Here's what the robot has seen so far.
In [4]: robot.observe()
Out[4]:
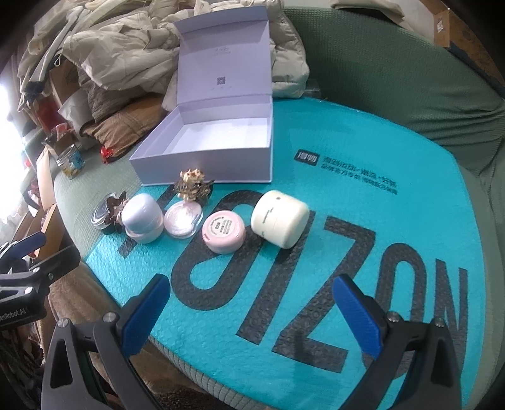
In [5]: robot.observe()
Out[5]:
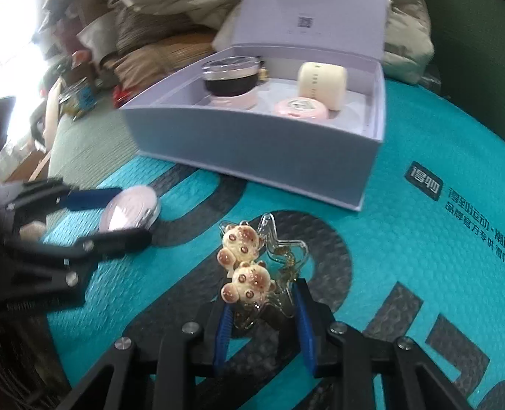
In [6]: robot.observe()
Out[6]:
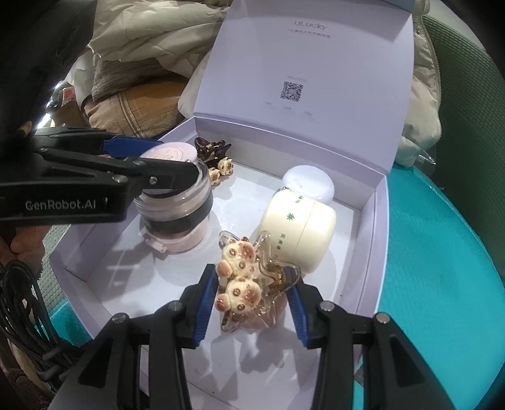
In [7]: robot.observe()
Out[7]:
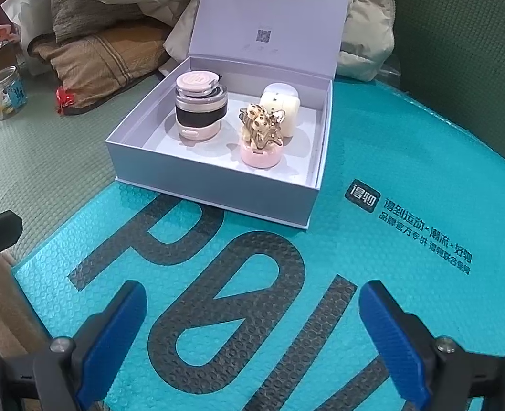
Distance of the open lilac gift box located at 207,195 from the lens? 29.2 centimeters
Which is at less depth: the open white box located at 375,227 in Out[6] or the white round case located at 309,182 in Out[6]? the open white box
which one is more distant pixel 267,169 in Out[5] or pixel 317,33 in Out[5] pixel 317,33 in Out[5]
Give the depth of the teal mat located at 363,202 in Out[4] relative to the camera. 24.1 centimeters
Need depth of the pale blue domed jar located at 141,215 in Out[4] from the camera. 19.2 centimeters
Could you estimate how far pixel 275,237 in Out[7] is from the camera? 28.7 centimeters
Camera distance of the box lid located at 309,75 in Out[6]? 13.9 centimeters
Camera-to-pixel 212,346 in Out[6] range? 11.7 centimeters
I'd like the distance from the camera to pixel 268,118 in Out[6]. 17.0 centimeters
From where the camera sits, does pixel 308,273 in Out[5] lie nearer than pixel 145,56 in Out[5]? yes
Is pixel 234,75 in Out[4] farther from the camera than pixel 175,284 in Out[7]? yes
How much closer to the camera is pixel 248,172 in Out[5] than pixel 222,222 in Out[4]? 4.7 centimeters
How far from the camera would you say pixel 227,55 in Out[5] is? 28.9 centimeters
